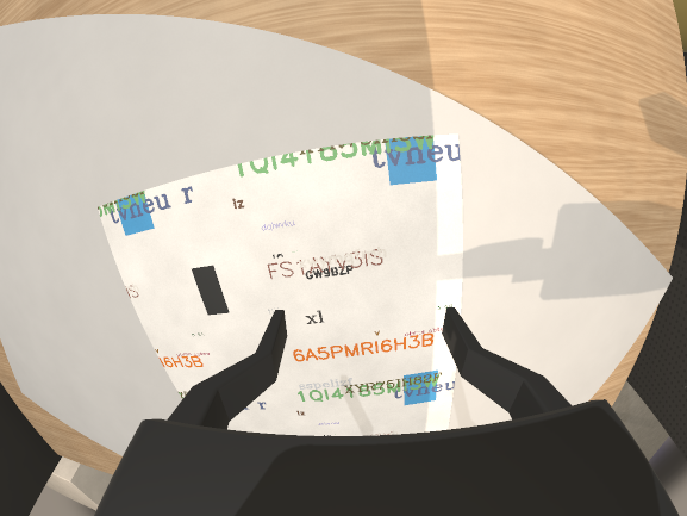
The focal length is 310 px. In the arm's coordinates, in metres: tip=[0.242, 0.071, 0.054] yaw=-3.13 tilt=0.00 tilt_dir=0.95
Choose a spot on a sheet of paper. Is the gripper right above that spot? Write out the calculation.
Sheet of paper: at (318, 261)
Spot straight below the gripper: (361, 281)
Error right in the picture ≈ -0.023 m
Error up in the picture ≈ 0.012 m
Picture right, in the arm's axes = (cos(yaw), sin(yaw)) = (cos(-3.13), sin(-3.13)) = (-1.000, -0.012)
Picture up, in the arm's axes = (-sin(yaw), cos(yaw)) = (0.012, -1.000)
Move = error right * picture right + error up * picture up = -0.023 * (-1.000, -0.012) + 0.012 * (0.012, -1.000) = (0.023, -0.012) m
New position = tip + move = (0.242, 0.071) + (0.023, -0.012) = (0.265, 0.059) m
Length of the move = sqrt(0.023^2 + (-0.012)^2) = 0.026 m
Lined up (within 0.02 m)? 0.026 >= 0.02, so no
